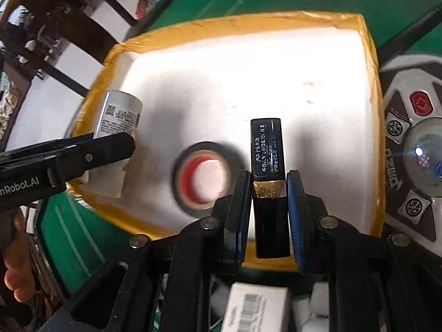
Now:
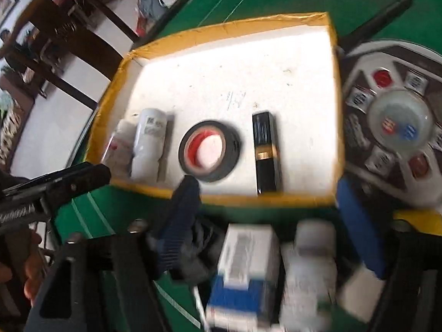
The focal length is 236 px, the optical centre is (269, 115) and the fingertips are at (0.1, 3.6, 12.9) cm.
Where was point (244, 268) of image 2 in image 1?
out of view
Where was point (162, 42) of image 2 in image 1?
[156, 35]
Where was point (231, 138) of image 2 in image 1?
[236, 167]
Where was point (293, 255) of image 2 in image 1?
[309, 317]
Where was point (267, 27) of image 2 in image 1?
[285, 26]
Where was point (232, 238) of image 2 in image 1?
[238, 299]
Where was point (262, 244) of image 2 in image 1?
[276, 306]
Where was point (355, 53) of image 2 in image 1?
[389, 67]
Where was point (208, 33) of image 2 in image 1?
[211, 28]
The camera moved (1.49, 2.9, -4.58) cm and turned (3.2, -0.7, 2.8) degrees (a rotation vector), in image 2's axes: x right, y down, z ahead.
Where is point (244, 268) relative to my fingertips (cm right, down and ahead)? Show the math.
Same point in image 1: out of view, so can't triangulate
Estimated depth ≈ 13.0 cm
Right of the camera ≈ -1.6 cm
Down from the camera ≈ 10.0 cm
Offset = (right, down, depth) - fingertips = (-1.6, 10.0, 13.0) - (0.1, 3.6, 12.9) = (-1.7, 6.4, 0.1) cm
Is that point where the fingertips would close? no
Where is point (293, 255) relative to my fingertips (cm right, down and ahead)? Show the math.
Same point in image 1: (309, 317)
Lens distortion: too large to triangulate
Estimated depth ≈ 14.0 cm
Right of the camera ≈ 1.7 cm
Down from the camera ≈ 9.6 cm
Offset = (right, down, depth) - fingertips = (1.7, 9.6, 14.0) - (0.1, 3.6, 12.9) = (1.6, 6.0, 1.1) cm
Is that point where the fingertips would close? no
